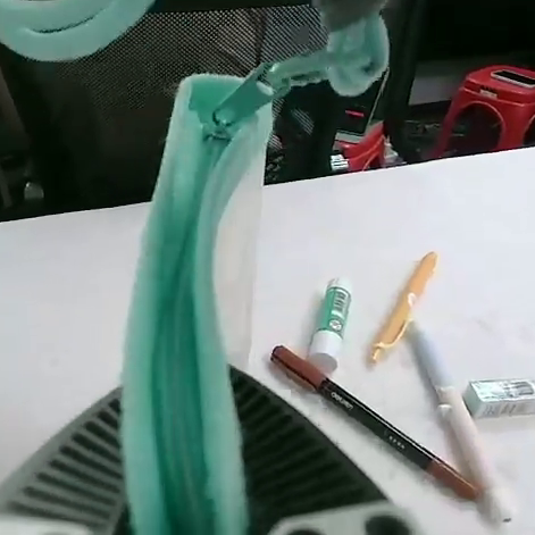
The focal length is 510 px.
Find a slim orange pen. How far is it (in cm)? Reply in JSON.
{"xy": [402, 306], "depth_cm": 37.9}
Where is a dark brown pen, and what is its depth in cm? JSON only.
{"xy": [372, 419], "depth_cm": 30.2}
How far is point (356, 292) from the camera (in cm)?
40.2
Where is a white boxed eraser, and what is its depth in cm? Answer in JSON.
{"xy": [518, 396], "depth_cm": 30.7}
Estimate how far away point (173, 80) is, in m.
0.639
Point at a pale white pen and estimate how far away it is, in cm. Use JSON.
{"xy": [451, 411], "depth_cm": 30.7}
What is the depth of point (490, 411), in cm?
30.9
